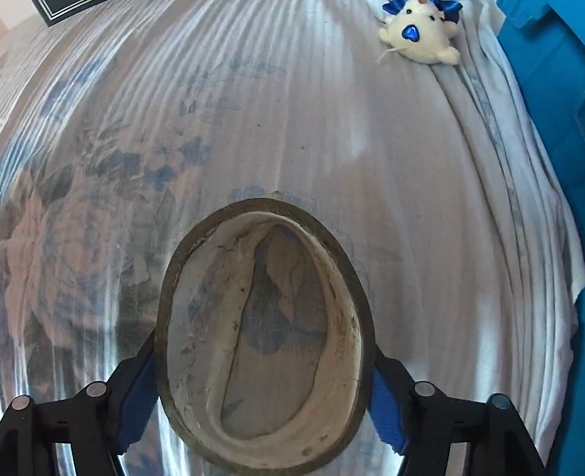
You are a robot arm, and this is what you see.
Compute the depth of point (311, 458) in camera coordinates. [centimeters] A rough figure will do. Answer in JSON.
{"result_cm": 7}
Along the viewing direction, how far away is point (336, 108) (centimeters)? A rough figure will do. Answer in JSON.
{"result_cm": 16}
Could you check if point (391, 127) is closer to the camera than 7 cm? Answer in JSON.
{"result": false}
